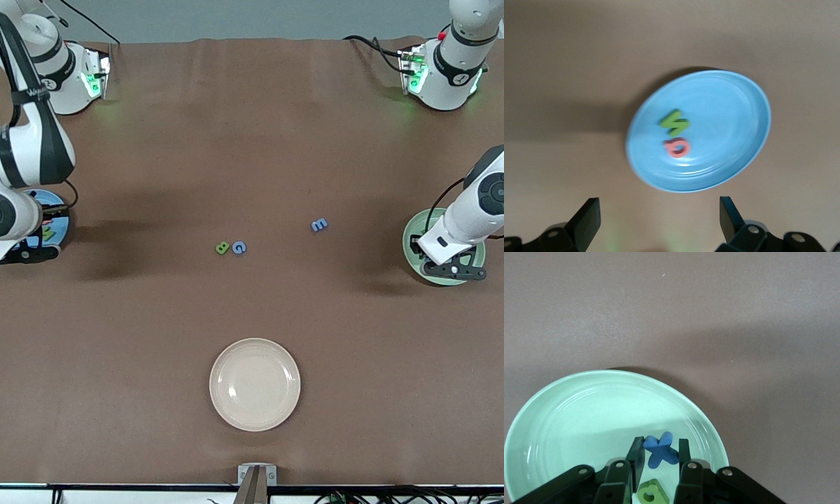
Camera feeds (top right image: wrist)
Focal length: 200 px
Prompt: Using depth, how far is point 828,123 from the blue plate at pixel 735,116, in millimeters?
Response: It's about 193 mm.

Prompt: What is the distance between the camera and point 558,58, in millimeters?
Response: 202 mm from the camera.

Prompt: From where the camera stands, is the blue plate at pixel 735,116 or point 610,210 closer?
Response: the blue plate at pixel 735,116

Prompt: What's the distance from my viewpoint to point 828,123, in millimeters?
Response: Its depth is about 351 mm.

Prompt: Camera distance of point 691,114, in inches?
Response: Close to 10.7 in.

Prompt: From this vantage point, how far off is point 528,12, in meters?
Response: The depth is 0.178 m.

